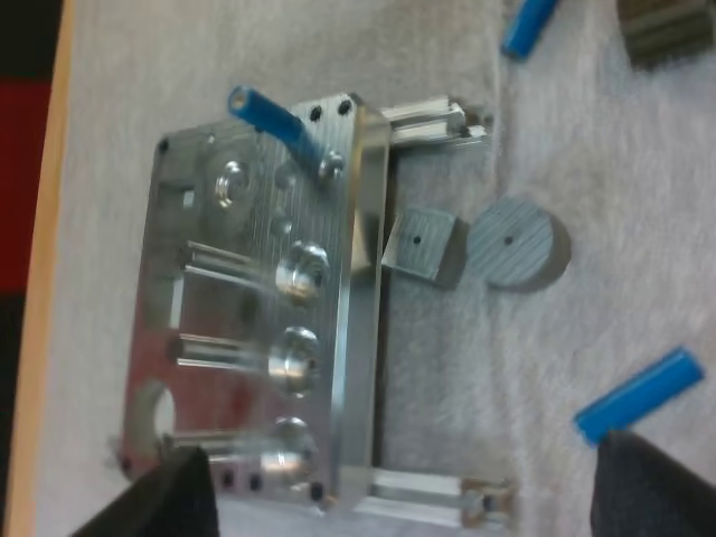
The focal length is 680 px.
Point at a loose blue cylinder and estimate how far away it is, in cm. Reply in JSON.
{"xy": [649, 394], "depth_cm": 32.7}
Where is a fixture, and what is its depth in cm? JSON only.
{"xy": [258, 314], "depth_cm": 41.8}
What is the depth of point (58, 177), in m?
0.684
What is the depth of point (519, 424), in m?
0.373
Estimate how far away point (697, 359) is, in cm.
33.0
